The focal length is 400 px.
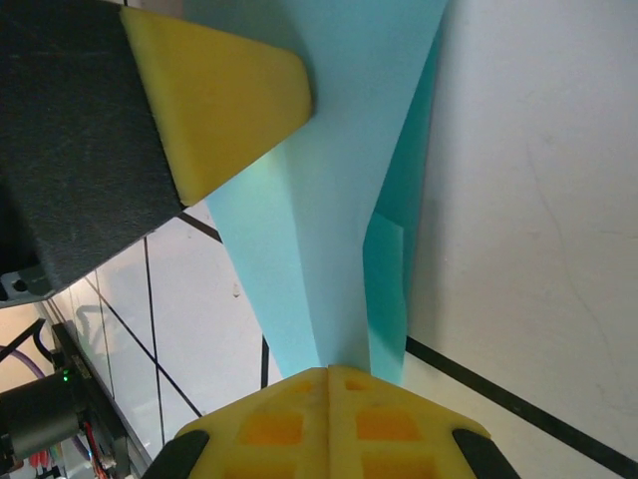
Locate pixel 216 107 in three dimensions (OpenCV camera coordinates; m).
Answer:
(-0.020, -0.026, 0.076)

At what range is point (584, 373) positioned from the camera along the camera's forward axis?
0.064 metres

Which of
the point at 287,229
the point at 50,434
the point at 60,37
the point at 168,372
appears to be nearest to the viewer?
the point at 60,37

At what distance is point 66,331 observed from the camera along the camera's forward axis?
429 mm

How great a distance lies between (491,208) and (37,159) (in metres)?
0.077

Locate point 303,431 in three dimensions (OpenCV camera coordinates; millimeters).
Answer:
(-2, 31, 65)

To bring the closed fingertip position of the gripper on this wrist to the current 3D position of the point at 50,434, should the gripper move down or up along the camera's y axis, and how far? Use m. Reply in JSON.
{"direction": "down", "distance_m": 0.132}

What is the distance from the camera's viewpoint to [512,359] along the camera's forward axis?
72 millimetres

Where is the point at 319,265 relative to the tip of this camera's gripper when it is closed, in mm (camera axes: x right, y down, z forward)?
(-2, -29, 0)

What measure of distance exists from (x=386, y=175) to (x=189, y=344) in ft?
0.456

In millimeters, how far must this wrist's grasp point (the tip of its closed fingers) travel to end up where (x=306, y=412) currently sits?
24

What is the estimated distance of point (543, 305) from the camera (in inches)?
2.60

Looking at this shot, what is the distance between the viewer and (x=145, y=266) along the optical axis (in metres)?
0.204

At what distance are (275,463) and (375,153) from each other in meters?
0.057

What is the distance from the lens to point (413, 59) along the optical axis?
7.1 cm

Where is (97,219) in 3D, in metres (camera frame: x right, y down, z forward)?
(-0.040, -0.004, 0.071)

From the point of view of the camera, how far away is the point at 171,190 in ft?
0.246

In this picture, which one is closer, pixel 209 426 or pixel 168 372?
pixel 209 426

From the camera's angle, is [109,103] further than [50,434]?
No

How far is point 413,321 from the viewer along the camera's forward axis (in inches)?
3.42

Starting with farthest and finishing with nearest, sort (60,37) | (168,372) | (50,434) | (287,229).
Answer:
(50,434)
(168,372)
(287,229)
(60,37)

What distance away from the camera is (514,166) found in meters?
0.065

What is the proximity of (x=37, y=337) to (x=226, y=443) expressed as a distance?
46.4 centimetres

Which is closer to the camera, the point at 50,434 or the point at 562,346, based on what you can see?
the point at 562,346

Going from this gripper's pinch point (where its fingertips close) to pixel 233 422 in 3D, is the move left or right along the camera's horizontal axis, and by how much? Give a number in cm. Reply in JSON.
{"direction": "left", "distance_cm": 1.7}

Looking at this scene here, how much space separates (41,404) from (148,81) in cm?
38.4
